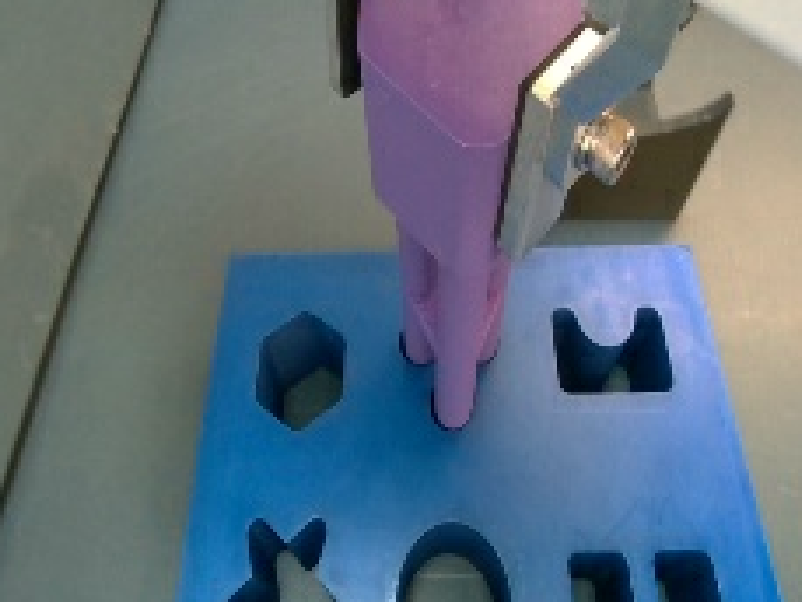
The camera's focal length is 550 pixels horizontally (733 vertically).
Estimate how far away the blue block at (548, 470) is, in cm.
22.3
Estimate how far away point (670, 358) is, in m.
0.240
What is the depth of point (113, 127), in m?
0.369
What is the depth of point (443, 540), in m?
0.233
